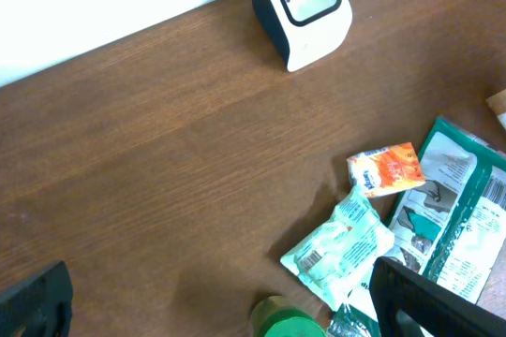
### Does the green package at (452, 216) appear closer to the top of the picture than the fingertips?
Yes.

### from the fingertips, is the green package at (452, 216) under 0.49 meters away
Yes.

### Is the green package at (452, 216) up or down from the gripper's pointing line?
Down.

